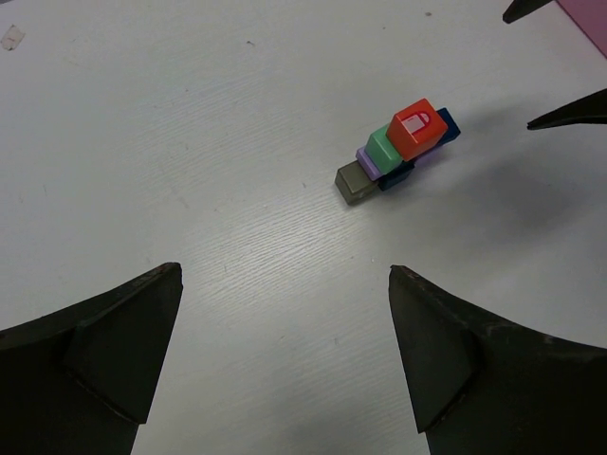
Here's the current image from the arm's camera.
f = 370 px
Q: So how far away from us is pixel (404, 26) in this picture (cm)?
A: 41.7 centimetres
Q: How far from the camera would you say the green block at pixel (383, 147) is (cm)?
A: 30.1 centimetres
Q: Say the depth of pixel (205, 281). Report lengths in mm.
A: 350 millimetres
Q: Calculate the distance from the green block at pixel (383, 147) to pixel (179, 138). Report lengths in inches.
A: 8.3 inches
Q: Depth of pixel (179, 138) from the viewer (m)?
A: 0.385 metres
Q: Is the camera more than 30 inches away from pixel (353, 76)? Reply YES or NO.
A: NO
